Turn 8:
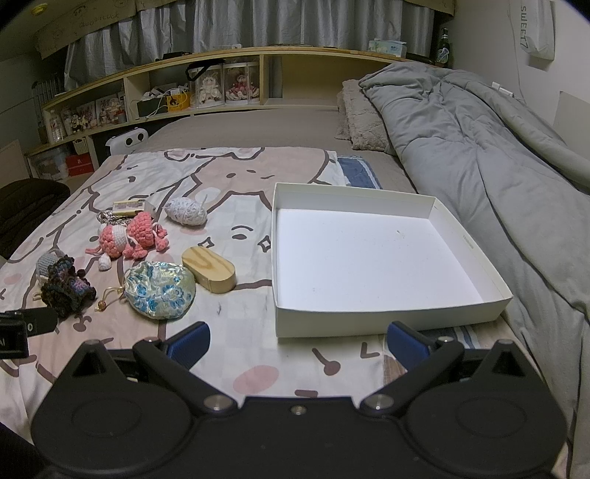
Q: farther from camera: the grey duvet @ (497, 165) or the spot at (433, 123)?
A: The spot at (433, 123)
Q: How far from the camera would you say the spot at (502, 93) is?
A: 635mm
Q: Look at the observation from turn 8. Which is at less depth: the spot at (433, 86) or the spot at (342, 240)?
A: The spot at (342, 240)
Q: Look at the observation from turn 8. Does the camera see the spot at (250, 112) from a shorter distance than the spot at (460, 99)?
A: No
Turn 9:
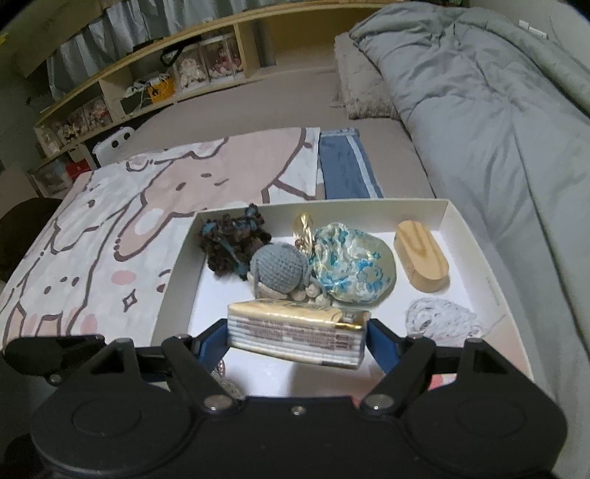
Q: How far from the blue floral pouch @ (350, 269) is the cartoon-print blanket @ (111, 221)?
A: 466mm
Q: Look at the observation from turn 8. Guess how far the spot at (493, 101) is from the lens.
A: 605mm
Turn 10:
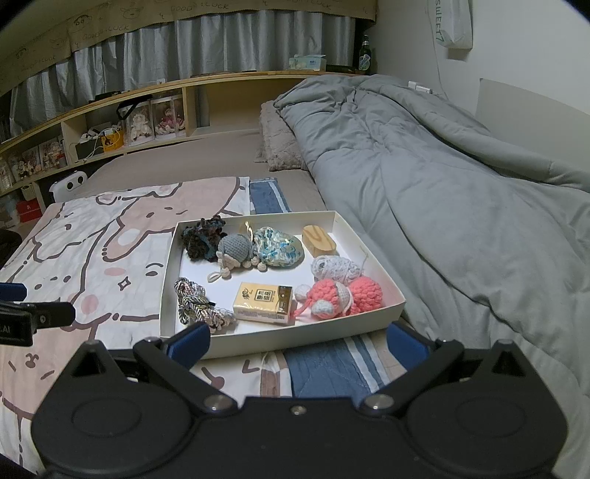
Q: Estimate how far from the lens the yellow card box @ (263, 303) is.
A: 356mm
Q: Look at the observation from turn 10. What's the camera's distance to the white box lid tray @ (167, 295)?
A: 344mm
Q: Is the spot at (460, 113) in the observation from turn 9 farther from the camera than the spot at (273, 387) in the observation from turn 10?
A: Yes
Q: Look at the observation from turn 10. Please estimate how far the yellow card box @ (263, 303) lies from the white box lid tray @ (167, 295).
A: 135mm
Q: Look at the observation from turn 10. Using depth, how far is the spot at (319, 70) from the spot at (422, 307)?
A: 1239mm
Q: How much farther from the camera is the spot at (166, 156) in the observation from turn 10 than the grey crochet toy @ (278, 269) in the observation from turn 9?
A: 746mm
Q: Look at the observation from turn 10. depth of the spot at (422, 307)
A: 368mm
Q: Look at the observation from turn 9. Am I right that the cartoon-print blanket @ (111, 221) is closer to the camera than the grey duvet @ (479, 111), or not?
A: No
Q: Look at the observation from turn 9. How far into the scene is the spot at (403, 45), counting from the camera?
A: 464mm
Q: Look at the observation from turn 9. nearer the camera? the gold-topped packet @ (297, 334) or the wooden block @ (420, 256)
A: The gold-topped packet
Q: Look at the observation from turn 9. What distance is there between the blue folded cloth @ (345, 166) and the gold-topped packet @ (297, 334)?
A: 366mm
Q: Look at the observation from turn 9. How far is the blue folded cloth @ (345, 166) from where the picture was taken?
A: 431mm
